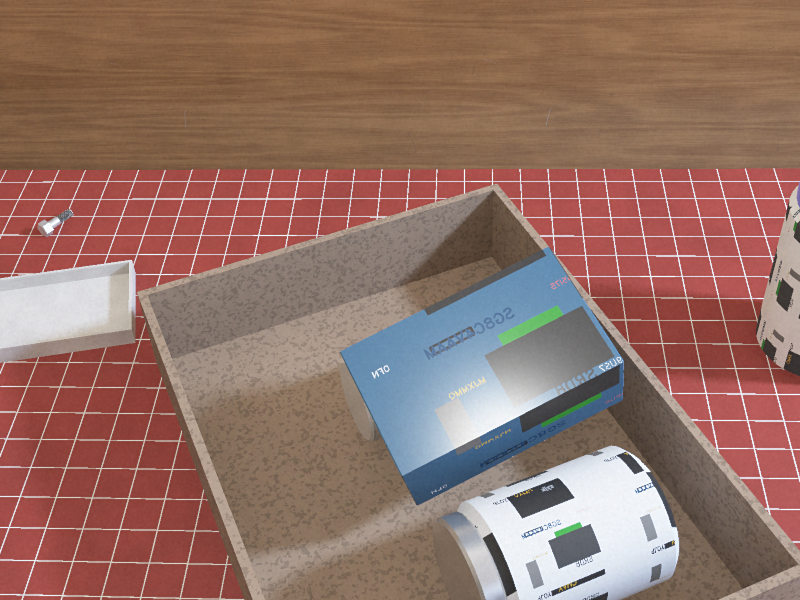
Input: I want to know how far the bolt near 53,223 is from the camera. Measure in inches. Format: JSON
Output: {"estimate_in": 38.9}
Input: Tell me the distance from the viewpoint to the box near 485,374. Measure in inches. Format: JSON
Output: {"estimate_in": 26.7}
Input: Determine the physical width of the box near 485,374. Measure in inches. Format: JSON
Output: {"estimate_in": 6.0}
